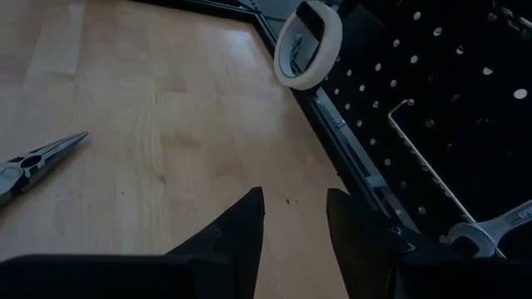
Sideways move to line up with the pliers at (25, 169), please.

I'd say 20.4 centimetres left.

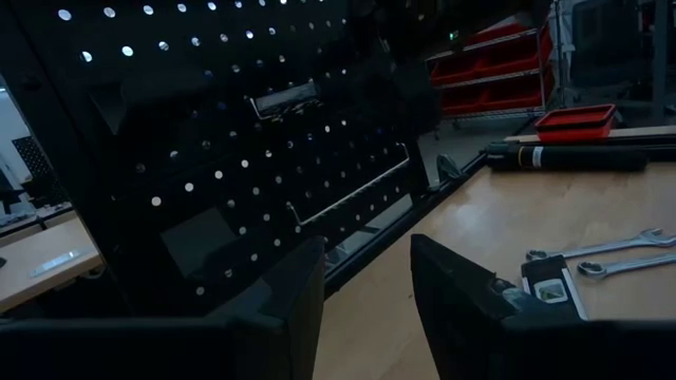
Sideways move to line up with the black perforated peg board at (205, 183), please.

I'd say 14.4 centimetres left.

